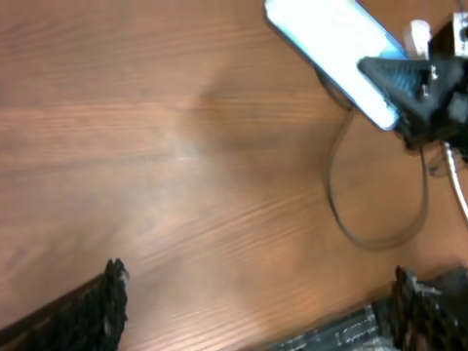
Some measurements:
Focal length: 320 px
Question: The phone: how far in front of the fingers, along the direction the hand points?
Answer: 25.3 centimetres

Question: Which side of the fingers is the phone on, and how far over?
Answer: 6.3 centimetres to the right

Question: In the camera on the hand, the phone is how much up or down from the gripper center line?
Answer: 6.7 centimetres up

